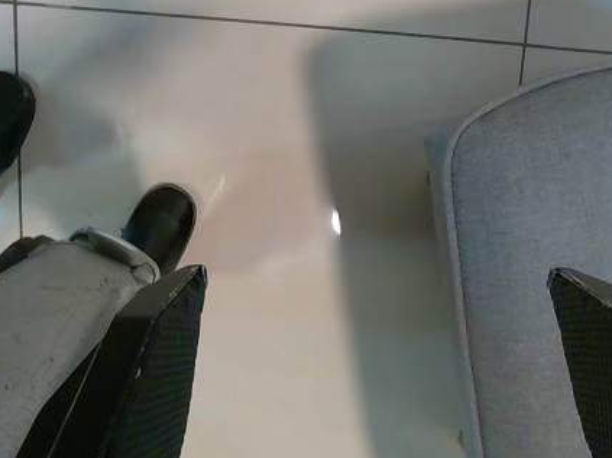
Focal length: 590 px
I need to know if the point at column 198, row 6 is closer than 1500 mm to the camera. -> Yep
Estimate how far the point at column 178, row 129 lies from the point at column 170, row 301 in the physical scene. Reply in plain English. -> Roughly 559 mm.
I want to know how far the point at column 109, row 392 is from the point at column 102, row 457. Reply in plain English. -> Somewhere around 9 mm.
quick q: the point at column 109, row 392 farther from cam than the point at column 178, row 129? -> Nope
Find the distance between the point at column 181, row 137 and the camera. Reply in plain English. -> Maybe 631 mm.
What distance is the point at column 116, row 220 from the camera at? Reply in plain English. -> Close to 650 mm.
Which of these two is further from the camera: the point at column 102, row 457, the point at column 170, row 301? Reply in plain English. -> Probably the point at column 170, row 301.
